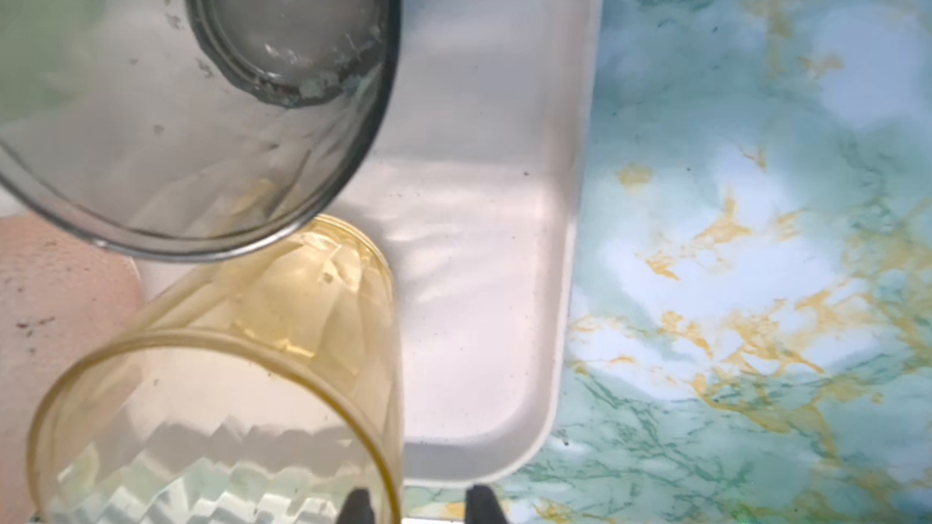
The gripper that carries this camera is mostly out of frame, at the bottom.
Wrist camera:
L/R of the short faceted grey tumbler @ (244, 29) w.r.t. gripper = left
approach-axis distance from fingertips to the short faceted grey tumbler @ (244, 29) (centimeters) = 9
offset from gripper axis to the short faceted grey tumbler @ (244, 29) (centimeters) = left 5 and up 6
